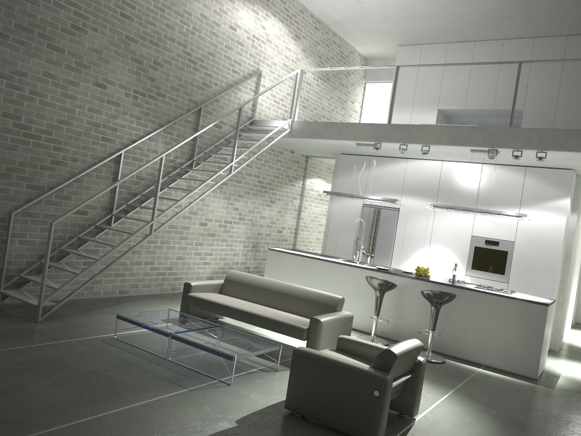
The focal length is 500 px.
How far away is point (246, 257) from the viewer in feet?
33.0

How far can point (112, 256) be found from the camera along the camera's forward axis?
24.2ft

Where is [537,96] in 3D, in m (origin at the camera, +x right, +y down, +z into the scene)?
(5.07, -2.48, 10.32)

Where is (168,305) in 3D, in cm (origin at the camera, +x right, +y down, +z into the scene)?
(-182, 130, 751)

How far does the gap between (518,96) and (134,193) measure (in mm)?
7999

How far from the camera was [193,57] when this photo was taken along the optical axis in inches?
323

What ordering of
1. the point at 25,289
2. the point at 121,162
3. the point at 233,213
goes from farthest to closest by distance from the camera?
the point at 233,213 > the point at 121,162 > the point at 25,289

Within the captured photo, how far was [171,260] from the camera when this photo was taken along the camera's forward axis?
8.37 m

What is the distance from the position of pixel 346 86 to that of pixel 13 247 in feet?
28.9

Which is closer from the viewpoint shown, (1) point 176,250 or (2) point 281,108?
(1) point 176,250

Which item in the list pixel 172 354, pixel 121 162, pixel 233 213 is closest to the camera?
pixel 172 354

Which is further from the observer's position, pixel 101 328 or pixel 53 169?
pixel 53 169

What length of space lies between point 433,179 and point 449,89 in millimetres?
3181

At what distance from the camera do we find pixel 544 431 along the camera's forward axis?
15.0 feet

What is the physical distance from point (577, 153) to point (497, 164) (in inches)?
77.7

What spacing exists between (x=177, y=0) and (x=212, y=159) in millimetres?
2606

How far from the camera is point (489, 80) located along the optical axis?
35.6ft

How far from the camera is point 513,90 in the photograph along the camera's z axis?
10579 mm

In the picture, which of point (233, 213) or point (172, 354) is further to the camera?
point (233, 213)

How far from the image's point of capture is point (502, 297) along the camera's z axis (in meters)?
6.65

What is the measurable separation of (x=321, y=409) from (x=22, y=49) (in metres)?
5.28

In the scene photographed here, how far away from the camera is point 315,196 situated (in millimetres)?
11264

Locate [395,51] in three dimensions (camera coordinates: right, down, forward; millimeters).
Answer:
(2596, -4130, 12478)
